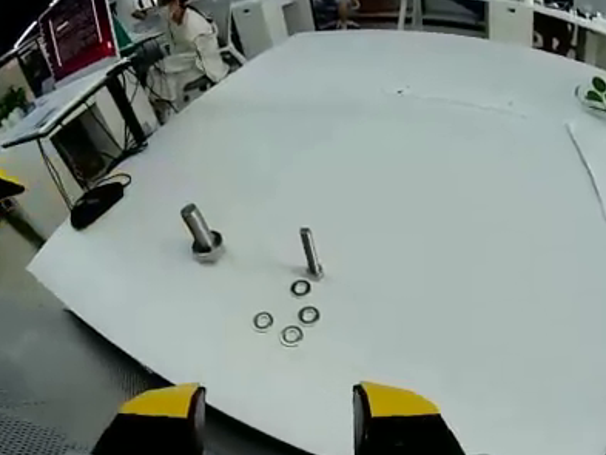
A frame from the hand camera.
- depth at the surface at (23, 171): 1430 millimetres
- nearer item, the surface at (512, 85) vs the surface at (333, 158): The surface at (333, 158)
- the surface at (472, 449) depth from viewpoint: 174 millimetres
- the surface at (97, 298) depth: 338 millimetres
